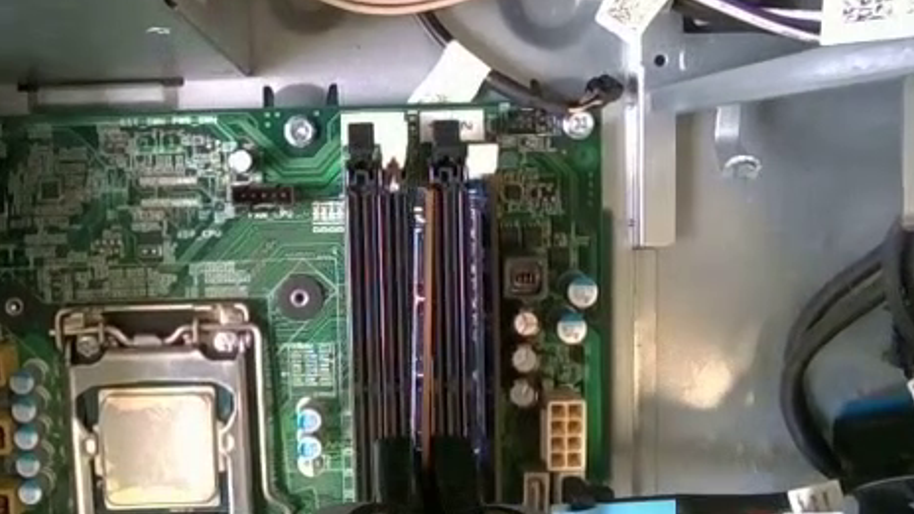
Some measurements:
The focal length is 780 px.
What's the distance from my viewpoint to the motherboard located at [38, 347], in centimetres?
20.4
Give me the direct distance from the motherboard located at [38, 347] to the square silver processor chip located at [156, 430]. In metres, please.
0.038
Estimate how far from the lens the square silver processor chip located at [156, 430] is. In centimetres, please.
20.2
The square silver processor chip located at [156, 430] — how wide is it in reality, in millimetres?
31
